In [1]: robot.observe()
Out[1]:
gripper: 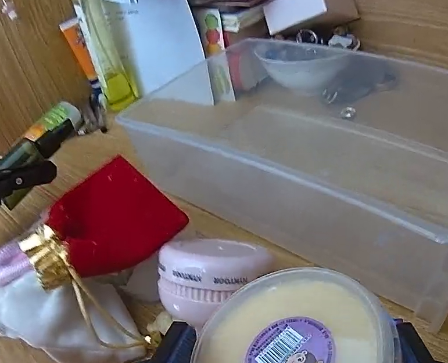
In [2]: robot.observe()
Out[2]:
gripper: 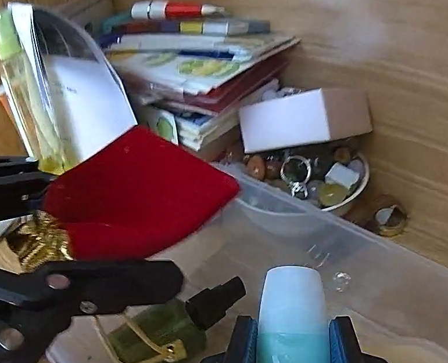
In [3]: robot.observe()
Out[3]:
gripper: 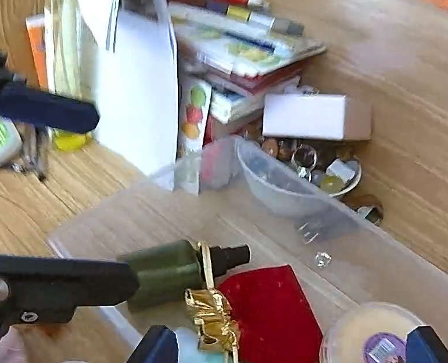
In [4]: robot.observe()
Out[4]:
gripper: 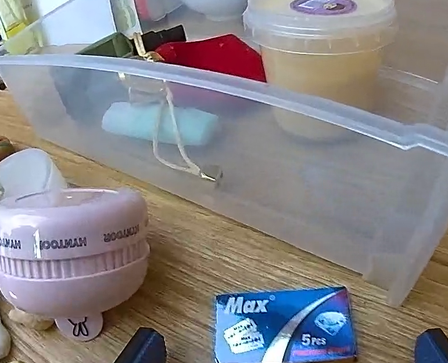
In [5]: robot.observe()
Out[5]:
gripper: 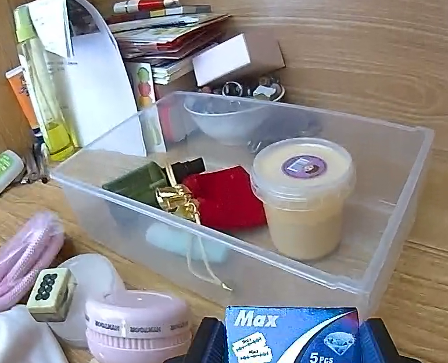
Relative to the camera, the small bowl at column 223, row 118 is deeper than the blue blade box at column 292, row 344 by 24.9 centimetres.
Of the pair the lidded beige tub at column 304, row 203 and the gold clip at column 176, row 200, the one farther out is the gold clip.
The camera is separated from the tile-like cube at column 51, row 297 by 19.9 centimetres.
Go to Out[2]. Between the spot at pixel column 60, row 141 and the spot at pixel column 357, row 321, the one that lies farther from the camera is the spot at pixel column 60, row 141.
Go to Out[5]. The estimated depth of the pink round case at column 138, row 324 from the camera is 16.2 centimetres.
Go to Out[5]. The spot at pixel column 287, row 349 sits 10.3 centimetres from the camera.
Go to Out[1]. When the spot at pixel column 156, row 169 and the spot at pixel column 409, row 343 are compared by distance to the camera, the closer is the spot at pixel column 409, row 343.
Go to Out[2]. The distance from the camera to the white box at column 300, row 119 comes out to 22.4 centimetres.
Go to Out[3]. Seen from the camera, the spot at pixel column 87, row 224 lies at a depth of 20.9 centimetres.
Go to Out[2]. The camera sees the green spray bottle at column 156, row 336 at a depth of 19.1 centimetres.
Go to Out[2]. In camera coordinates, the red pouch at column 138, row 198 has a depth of 14.2 centimetres.
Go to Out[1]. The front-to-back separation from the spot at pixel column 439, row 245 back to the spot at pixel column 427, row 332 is 3.8 centimetres.
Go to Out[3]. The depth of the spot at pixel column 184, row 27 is 28.5 centimetres.
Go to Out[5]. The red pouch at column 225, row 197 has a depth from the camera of 29.5 centimetres.
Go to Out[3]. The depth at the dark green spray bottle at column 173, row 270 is 22.7 centimetres.
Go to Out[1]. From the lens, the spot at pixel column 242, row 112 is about 37.0 centimetres away.
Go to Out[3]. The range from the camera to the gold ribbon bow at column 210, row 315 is 20.8 centimetres.
